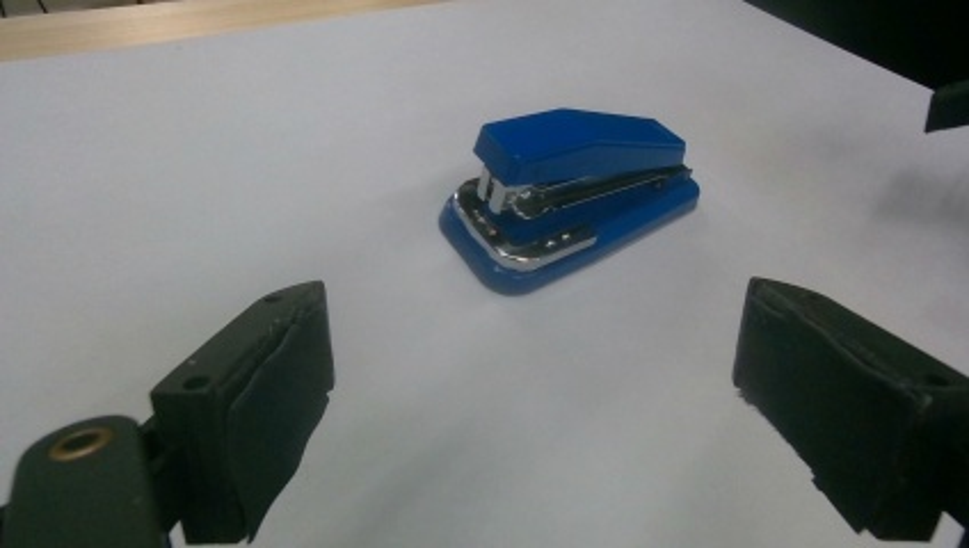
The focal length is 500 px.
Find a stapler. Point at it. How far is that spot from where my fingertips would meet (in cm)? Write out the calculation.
Where the fingertips would meet: at (527, 306), depth ≈ 11.4 cm
Stapler: at (583, 192), depth ≈ 21.7 cm
Forward = object depth − fingertip depth = 21.7 − 11.4 = 10.3 cm
Right of the fingertips ≈ 3.4 cm
Down from the fingertips ≈ -4.3 cm
Straight-line distance = √(forward² + right² + down²) = √(10.3² + 3.4² + (-4.3)²) = 11.7 cm
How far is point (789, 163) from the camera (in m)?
0.309
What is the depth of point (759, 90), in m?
0.370
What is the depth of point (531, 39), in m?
0.364
